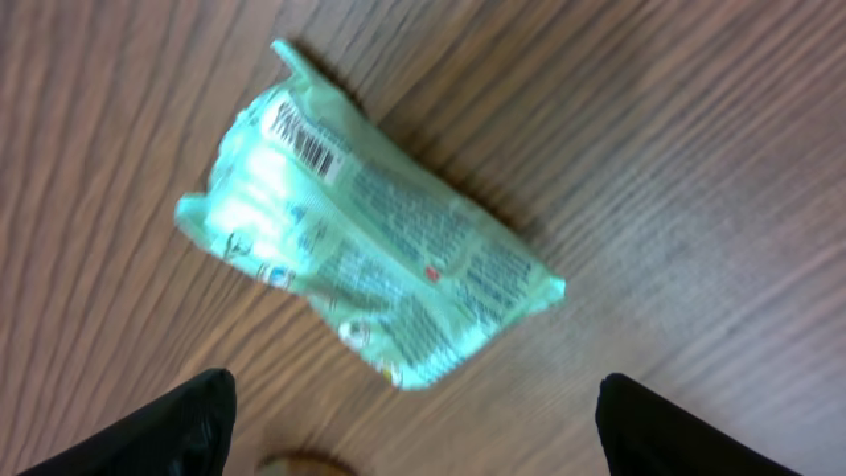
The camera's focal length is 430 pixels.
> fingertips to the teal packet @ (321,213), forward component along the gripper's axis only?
Roughly 6.1 cm.
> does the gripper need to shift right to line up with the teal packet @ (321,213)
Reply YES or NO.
NO
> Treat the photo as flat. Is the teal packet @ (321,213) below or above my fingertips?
Above.
